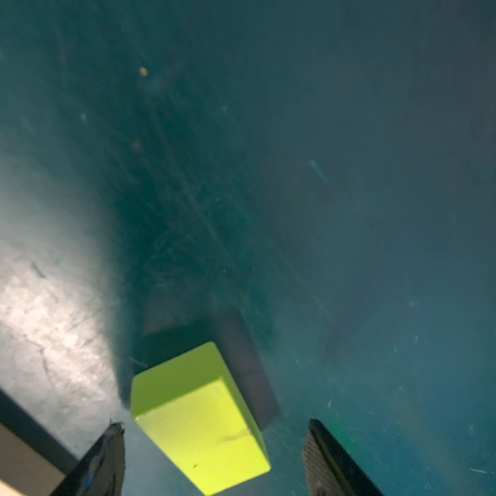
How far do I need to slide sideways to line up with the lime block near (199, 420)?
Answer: Left 0.5 cm
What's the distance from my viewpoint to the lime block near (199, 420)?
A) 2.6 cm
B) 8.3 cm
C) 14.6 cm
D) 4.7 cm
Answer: B
